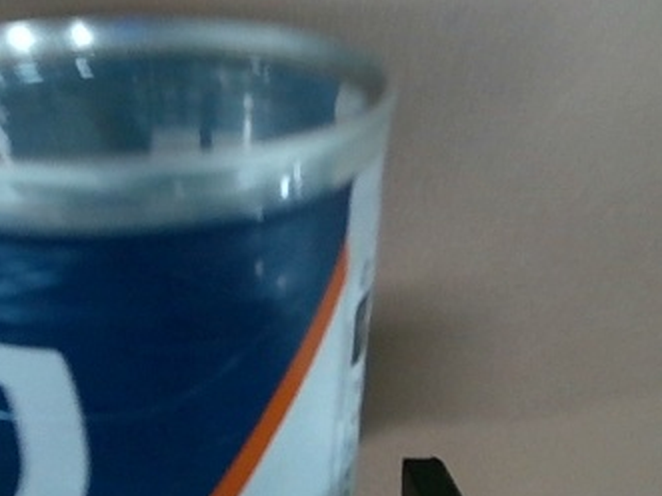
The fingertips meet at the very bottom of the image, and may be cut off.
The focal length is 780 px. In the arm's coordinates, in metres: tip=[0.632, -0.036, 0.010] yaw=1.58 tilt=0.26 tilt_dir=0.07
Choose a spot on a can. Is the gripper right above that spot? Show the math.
Can: at (123, 309)
Going straight down, the gripper lands at: (178, 427)
Offset right in the image ≈ -0.003 m
Offset up in the image ≈ 0.068 m
Image right, in the arm's axes = (cos(yaw), sin(yaw)) = (cos(1.58), sin(1.58)) = (-0.009, 1.000)
Image up, in the arm's axes = (-sin(yaw), cos(yaw)) = (-1.000, -0.009)
Move = offset right * image right + offset up * image up = -0.003 * (-0.009, 1.000) + 0.068 * (-1.000, -0.009) = (-0.068, -0.004) m
New position = tip + move = (0.632, -0.036) + (-0.068, -0.004) = (0.564, -0.040) m
Distance to move = sqrt((-0.068)^2 + (-0.004)^2) = 0.068 m
Lined up (within 0.02 m)? 0.068 >= 0.02, so no
